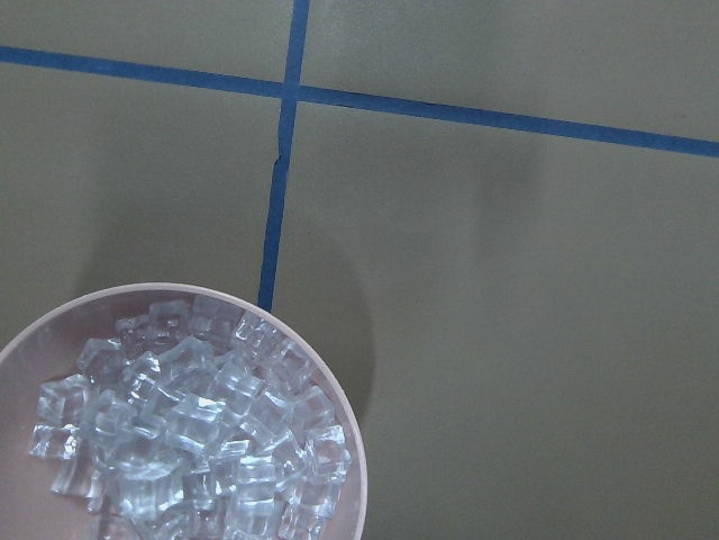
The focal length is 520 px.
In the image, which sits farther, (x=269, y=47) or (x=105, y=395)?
(x=269, y=47)

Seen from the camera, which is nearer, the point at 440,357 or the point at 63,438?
the point at 63,438

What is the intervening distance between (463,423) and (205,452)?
169 mm

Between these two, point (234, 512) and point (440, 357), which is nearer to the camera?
point (234, 512)

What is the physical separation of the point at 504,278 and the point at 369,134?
0.432 feet

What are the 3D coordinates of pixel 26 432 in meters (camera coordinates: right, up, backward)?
(-0.187, -0.092, -0.289)

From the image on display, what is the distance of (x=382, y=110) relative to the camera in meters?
0.34

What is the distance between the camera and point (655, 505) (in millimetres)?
360

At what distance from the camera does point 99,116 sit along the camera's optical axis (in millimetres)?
336

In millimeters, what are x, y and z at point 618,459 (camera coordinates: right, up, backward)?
(178, -132, -358)

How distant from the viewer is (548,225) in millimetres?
347

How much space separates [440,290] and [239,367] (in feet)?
0.46

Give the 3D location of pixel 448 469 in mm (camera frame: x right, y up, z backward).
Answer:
(60, -137, -355)

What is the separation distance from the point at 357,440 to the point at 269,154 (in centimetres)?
19.0

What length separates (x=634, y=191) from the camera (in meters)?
0.35

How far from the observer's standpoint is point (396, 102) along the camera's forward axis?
34.1 centimetres

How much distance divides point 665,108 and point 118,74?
36.0 centimetres

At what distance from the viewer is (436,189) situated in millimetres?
344

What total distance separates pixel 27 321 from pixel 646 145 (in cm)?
42.7

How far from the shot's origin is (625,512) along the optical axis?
36.0 centimetres

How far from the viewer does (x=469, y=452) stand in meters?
0.35
